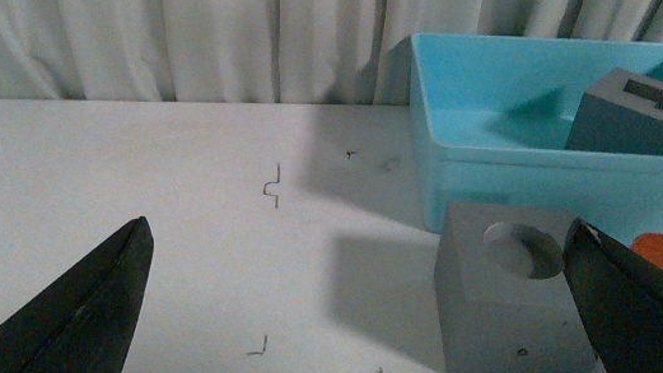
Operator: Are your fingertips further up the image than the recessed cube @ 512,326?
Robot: yes
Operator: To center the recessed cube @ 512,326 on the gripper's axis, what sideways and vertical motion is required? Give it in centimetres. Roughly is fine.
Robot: 12 centimetres to the right / 20 centimetres down
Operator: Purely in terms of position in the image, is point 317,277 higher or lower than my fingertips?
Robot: lower
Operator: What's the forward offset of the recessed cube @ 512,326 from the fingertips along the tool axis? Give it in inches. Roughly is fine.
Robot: roughly 5 inches
